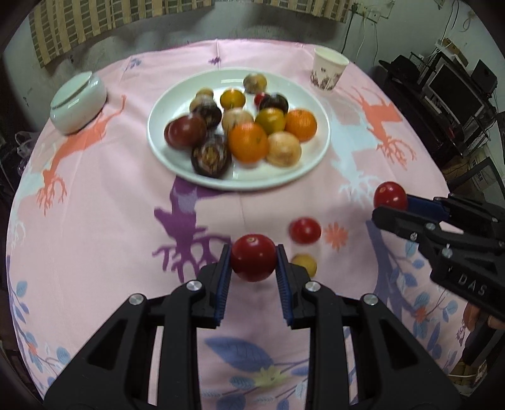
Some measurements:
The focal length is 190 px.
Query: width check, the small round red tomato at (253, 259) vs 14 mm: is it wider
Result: yep
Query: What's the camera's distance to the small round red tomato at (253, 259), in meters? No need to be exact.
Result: 0.10 m
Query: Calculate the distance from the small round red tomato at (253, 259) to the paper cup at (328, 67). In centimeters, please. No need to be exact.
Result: 36 cm
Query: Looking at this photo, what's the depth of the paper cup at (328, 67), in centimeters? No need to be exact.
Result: 28 cm
